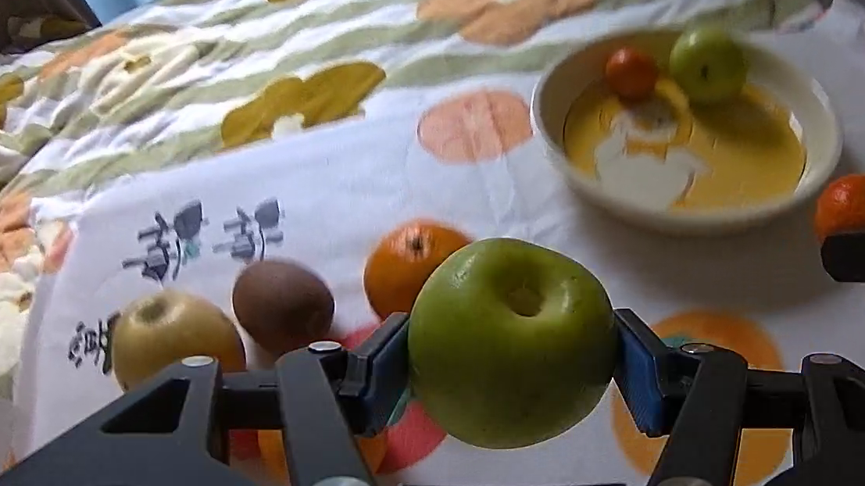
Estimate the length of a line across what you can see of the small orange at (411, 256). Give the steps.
Real size ≈ 5.2 cm
Endpoints: (370, 304), (441, 223)
Size in the image = √((441 - 370)² + (304 - 223)²) = 108 px
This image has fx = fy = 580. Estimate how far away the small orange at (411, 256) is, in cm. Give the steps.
Distance from the camera = focal length · real size / size in the image = 580 · 5.2 / 108 = 27.9 cm
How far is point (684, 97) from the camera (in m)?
0.40
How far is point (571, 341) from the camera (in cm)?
11.8
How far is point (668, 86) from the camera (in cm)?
40.7
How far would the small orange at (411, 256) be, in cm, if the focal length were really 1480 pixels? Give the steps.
Distance from the camera = focal length · real size / size in the image = 1480 · 5.2 / 108 = 71.3 cm
